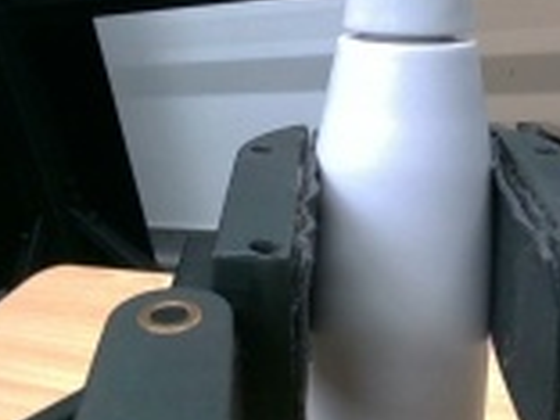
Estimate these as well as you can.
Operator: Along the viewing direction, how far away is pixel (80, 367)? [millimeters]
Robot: It's 534mm away.
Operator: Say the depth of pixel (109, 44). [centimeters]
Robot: 164.4cm, roughly.
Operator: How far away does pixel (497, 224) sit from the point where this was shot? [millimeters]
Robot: Estimated at 97mm.
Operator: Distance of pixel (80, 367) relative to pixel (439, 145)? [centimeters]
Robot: It comes to 48.0cm.
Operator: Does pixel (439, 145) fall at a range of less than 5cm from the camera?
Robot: no
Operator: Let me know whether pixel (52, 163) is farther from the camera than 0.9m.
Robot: yes
